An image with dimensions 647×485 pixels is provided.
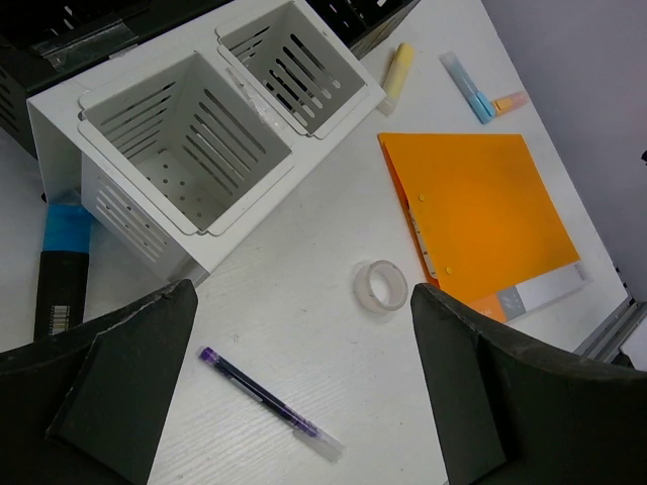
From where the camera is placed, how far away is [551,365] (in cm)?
7.1

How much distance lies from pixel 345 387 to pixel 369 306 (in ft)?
0.258

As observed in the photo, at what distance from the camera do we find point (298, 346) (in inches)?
13.19

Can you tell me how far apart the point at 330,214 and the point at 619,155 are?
1.917ft

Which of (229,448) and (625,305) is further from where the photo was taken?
(625,305)

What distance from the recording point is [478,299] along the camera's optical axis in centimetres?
44.5

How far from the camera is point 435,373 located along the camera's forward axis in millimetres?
120

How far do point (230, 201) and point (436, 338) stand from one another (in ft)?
0.738

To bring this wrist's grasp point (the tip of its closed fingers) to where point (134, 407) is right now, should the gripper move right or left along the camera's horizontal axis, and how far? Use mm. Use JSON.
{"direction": "left", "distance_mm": 42}

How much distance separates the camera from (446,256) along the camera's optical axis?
1.447 ft

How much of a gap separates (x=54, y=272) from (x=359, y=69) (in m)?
0.243

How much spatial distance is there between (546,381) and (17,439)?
86 millimetres

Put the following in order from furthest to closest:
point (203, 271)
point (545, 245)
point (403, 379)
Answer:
point (545, 245)
point (403, 379)
point (203, 271)

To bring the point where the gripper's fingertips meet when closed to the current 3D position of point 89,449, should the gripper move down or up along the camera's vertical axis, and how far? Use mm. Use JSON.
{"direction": "down", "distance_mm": 27}

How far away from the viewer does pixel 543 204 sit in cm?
59.1

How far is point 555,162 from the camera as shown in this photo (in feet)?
2.176

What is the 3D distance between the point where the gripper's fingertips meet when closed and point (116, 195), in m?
0.128

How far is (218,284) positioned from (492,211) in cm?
37.7

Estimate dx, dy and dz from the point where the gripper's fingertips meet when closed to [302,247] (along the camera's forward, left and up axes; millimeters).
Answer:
(217, 7, 16)

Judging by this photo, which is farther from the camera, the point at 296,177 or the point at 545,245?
the point at 545,245

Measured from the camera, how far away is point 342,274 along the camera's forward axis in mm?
378

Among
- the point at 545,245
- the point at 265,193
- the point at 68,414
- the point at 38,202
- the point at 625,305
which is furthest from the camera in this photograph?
the point at 625,305

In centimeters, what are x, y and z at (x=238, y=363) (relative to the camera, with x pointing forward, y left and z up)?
(30.5, 6.0, -9.0)

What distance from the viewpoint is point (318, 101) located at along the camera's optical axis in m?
0.308

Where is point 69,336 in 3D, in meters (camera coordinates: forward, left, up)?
(0.092, 0.058, -0.021)

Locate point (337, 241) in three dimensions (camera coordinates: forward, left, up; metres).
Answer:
(0.387, -0.021, 0.004)

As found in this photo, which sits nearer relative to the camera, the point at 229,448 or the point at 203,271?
the point at 203,271
